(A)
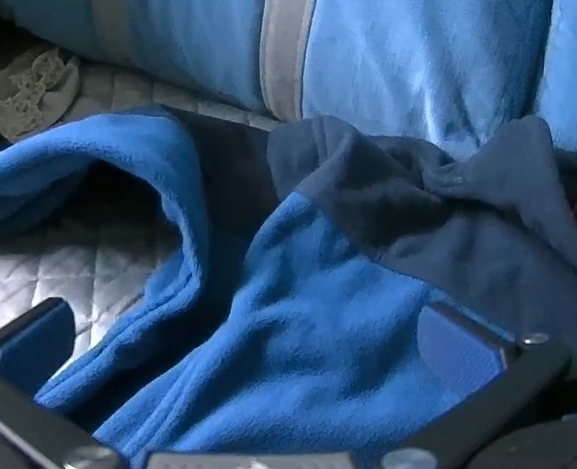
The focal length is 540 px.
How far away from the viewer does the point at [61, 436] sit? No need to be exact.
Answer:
0.06 metres or so.
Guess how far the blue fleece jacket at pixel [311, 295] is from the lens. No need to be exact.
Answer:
About 0.29 metres from the camera.
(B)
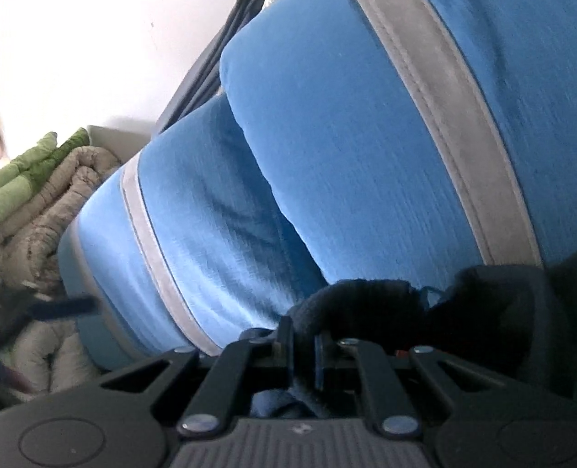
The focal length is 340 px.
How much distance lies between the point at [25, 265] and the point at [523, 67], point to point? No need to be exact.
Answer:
0.86 metres or so.
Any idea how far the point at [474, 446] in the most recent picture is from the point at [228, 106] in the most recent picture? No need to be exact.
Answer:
That's roughly 0.37 metres.
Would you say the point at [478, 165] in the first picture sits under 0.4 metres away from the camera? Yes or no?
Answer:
yes
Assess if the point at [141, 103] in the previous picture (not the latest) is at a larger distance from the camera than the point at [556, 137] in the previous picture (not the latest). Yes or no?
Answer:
yes
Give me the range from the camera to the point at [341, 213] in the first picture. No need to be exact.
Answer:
Roughly 0.32 metres.
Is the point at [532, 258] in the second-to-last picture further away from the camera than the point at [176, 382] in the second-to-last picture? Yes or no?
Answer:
yes
